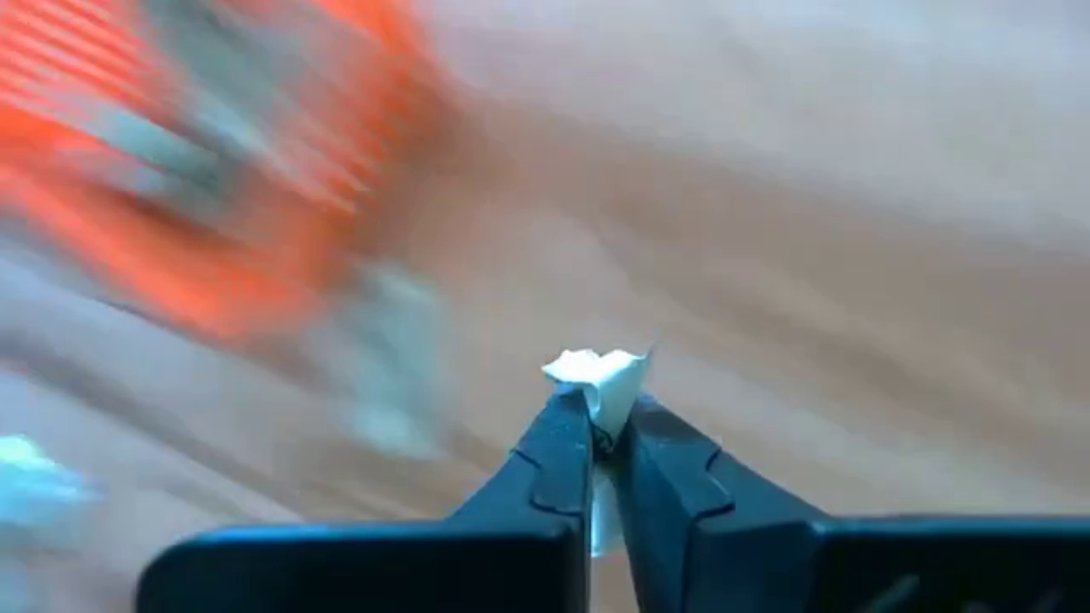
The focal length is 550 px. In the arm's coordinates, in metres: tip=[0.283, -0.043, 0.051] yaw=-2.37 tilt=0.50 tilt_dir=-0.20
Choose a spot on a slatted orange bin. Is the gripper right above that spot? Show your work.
Slatted orange bin: pixel (309, 218)
Spot straight below the gripper: (649, 377)
Gap right in the picture ≈ -0.120 m
Gap up in the picture ≈ 0.055 m
Picture right, in the arm's axes = (cos(yaw), sin(yaw)) = (cos(-2.37), sin(-2.37)) = (-0.717, -0.697)
Picture up, in the arm's axes = (-sin(yaw), cos(yaw)) = (0.697, -0.717)
Move = gap right · picture right + gap up · picture up = -0.120 · (-0.717, -0.697) + 0.055 · (0.697, -0.717) = (0.124, 0.044) m
Goal = tip + move = (0.283, -0.043) + (0.124, 0.044) = (0.407, 0.001) m
Length of the move = √(0.124² + 0.044²) = 0.132 m
Lined up (within 0.02 m)? 0.132 ≥ 0.02, so no
